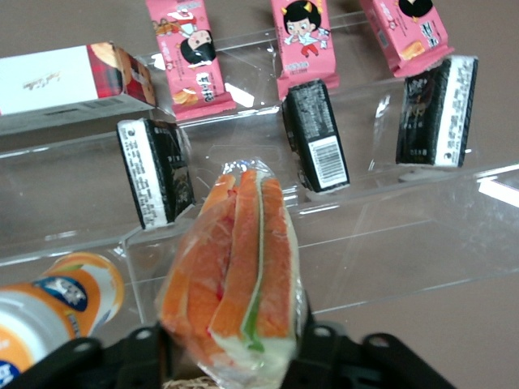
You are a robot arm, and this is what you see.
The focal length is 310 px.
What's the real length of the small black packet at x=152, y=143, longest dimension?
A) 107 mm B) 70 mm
B
